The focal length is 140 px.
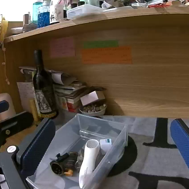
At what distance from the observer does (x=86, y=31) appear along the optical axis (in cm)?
46.2

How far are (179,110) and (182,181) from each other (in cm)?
29.9

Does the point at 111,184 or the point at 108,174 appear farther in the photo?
the point at 108,174

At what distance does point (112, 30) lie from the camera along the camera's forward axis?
0.46 m

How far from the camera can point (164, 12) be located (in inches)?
7.58

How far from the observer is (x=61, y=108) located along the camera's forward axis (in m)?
0.54

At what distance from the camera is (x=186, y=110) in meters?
0.43

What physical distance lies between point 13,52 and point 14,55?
0.01 meters

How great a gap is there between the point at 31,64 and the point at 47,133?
1.959 ft

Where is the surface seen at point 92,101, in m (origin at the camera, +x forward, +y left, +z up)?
(0.508, 0.006, -0.024)

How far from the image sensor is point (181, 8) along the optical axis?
173 millimetres

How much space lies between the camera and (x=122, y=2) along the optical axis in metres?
0.22

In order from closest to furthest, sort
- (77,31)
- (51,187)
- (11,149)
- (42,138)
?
(11,149) < (42,138) < (51,187) < (77,31)

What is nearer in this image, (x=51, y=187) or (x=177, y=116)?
(x=51, y=187)

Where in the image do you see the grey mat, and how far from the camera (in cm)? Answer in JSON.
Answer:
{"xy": [160, 168], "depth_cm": 26.6}

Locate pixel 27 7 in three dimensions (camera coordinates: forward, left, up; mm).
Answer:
(624, 423, 499)

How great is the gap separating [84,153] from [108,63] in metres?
0.34

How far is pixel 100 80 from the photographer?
55.3 centimetres
